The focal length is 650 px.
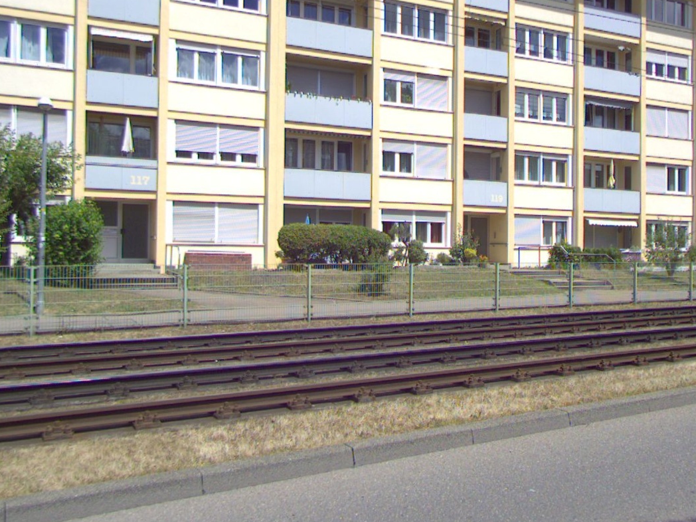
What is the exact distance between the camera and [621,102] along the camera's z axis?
29863mm

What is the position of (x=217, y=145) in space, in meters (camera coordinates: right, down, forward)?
(-4.53, -3.88, 22.75)

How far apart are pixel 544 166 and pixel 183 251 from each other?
16205 millimetres

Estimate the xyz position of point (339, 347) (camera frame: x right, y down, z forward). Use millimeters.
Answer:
(-136, 1297, 10353)

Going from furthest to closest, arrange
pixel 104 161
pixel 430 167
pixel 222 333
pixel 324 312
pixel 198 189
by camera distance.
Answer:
pixel 430 167 → pixel 198 189 → pixel 104 161 → pixel 324 312 → pixel 222 333

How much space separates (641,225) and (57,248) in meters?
25.2

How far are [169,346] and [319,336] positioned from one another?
7.80 ft

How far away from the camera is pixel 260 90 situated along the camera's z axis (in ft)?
75.9

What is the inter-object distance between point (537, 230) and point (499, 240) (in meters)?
2.09

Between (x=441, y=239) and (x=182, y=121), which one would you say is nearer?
(x=182, y=121)

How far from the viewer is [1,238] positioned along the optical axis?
1706 centimetres

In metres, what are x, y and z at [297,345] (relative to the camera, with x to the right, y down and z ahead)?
(-0.76, 1.24, 10.04)

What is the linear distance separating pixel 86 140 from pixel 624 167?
27436mm

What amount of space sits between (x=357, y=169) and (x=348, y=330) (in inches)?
516

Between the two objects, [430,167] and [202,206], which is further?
[430,167]

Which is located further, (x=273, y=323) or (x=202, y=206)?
(x=202, y=206)

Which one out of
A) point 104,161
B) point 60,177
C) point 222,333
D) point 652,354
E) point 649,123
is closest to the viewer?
point 652,354

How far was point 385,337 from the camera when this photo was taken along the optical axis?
426 inches

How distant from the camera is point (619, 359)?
9104mm

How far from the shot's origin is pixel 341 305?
14.9 meters

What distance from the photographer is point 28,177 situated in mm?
16088

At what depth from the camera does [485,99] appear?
2804 cm

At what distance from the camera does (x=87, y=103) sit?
20825 millimetres
